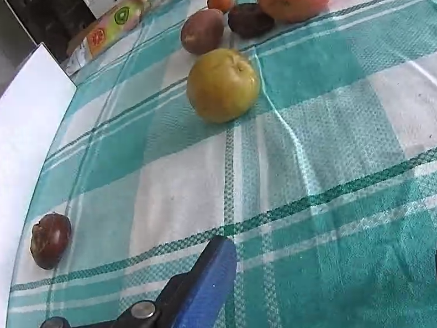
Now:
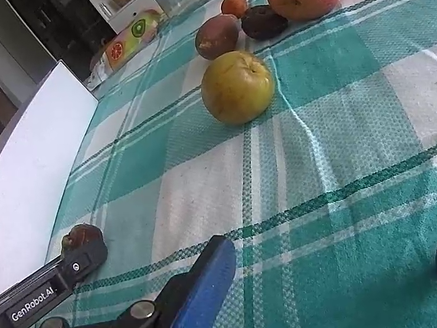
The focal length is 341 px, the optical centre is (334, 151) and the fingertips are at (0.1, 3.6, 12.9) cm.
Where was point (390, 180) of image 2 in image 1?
[373, 187]
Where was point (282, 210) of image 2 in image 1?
[264, 211]
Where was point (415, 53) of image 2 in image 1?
[401, 63]
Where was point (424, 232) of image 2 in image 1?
[404, 238]
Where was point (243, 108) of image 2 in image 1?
[227, 106]
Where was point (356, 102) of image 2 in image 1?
[340, 107]
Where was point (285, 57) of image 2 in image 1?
[271, 57]
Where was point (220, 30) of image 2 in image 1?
[206, 24]
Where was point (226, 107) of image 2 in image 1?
[211, 104]
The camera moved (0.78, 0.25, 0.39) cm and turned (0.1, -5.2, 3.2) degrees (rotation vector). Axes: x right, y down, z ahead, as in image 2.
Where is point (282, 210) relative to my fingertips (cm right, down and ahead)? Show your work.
In image 1: (264, 211)
Lens distortion: small
Without the rotation = (264, 211) rotated by (-0.1, 5.2, -3.2) degrees = (299, 214)
Shift in x = 299 - 282 = 17 px
Pixels from centre = 299 - 334 = -35 px
Depth = (focal length * move right - pixels from centre * move ahead) / shift = (341 * 0.78 - (-35) * 0.39) / 17 = (265.98 - (-13.65)) / 17 = 279.63 / 17 = 16.4 cm
Right of the camera = (x - centre x) * depth / focal length = (282 - 334) * 16.4 / 341 = -2.5 cm
Down from the camera = (y - centre y) * depth / focal length = (210 - 151) * 16.4 / 341 = 2.8 cm
From the fingertips = (right, down, depth) - fingertips = (-2.5, 2.8, 16.4) - (0.1, 3.6, 12.9) = (-2.6, -0.8, 3.5) cm
Between the fingers? no
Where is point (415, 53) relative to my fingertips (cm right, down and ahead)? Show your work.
In image 1: (401, 63)
Lens distortion: too large to triangulate
Estimated depth ≈ 20.5 cm
Right of the camera ≈ 5.1 cm
Down from the camera ≈ -6.2 cm
From the fingertips = (right, down, depth) - fingertips = (5.1, -6.2, 20.5) - (0.1, 3.6, 12.9) = (5.0, -9.8, 7.6) cm
Between the fingers? no
